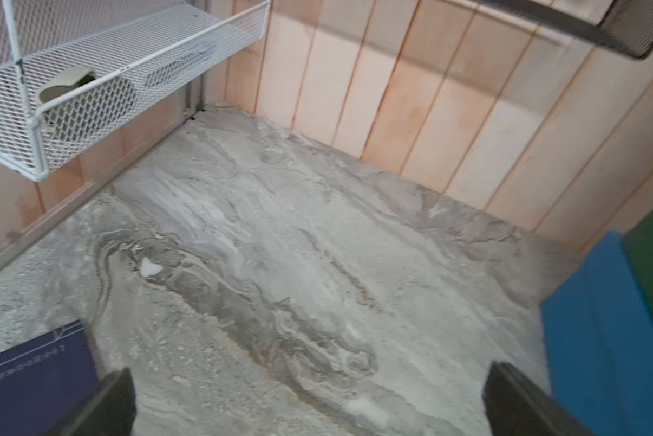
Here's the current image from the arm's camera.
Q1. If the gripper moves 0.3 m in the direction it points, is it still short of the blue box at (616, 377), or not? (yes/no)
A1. no

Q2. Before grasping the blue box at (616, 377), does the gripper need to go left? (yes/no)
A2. no

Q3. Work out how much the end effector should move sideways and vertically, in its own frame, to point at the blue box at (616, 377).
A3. right 0.235 m / down 0.168 m

